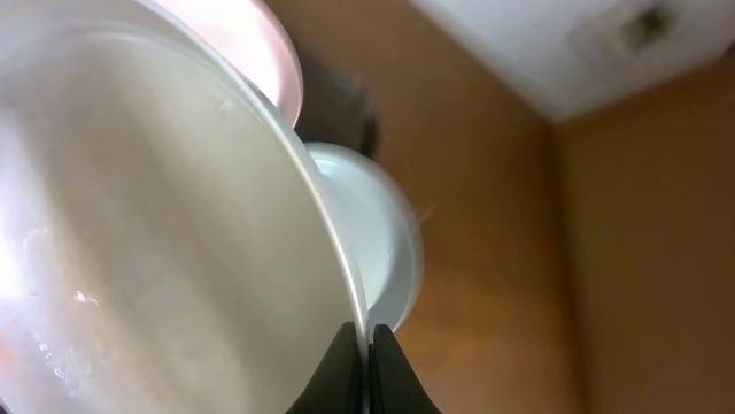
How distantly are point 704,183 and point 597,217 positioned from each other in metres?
0.166

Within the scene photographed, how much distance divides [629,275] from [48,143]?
0.804m

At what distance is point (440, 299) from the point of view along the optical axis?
45.2cm

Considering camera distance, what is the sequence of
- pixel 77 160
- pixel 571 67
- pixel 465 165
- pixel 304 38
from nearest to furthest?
pixel 77 160 < pixel 304 38 < pixel 465 165 < pixel 571 67

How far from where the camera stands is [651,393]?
0.598 meters

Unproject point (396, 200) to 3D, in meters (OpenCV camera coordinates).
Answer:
(0.038, -0.006, 0.440)

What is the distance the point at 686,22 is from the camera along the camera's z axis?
57.8 centimetres

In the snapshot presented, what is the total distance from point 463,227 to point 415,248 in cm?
11.0

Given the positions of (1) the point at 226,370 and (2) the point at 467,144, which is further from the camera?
(2) the point at 467,144

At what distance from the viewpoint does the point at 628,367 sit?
2.060 feet

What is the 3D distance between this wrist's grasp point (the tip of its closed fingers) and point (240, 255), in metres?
0.045

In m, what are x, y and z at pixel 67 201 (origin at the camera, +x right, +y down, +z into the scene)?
(-0.099, -0.001, 0.122)

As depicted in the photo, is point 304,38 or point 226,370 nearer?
point 226,370

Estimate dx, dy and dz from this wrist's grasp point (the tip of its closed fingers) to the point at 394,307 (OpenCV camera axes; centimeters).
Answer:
(3.2, 7.3, 30.1)

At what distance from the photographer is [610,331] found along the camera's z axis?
2.165 ft

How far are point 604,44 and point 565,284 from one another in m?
0.423

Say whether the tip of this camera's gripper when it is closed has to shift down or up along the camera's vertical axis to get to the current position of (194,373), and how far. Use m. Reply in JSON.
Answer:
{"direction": "down", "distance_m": 0.022}

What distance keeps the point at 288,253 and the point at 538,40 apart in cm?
67.8

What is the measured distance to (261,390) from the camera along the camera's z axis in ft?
0.391

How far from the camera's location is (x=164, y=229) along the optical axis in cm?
11.7

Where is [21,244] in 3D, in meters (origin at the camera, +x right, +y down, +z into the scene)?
(-0.117, 0.013, 0.126)

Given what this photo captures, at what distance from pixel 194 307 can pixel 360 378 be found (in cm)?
7.2

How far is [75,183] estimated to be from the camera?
12.0cm

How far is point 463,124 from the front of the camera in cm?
58.6

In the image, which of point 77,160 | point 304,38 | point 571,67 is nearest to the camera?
point 77,160

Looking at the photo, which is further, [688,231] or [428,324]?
[688,231]

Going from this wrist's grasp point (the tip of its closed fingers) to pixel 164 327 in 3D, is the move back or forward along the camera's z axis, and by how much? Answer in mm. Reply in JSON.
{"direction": "forward", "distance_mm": 30}
